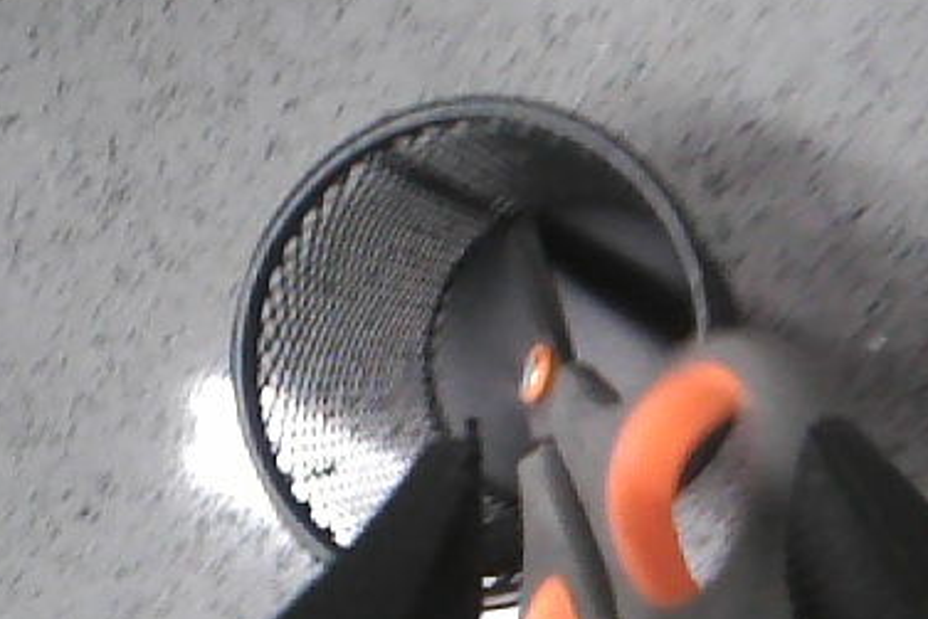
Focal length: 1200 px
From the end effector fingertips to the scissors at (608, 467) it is 38 mm.
